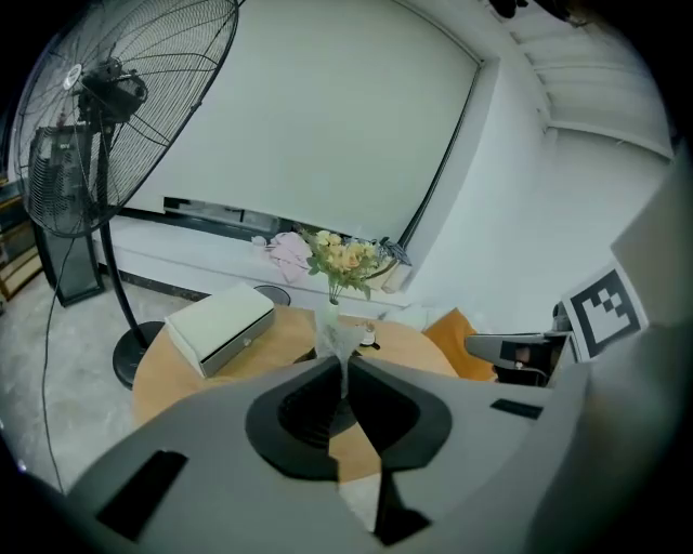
What distance is there between the surface at (378, 148) and the surface at (233, 167)? 31 in
When you look at this photo, can you tell me which of the two, the surface at (417, 238) or the surface at (378, 148), is positioned farther away from the camera that took it? The surface at (417, 238)
the camera and the surface at (233, 167) more than 50 in apart? Nope
Give me the depth of the surface at (300, 249). 36 in
Please report the distance between the lens and the surface at (462, 359). 28 in
How far is the surface at (384, 169) from me, looking through this camera? 33 in
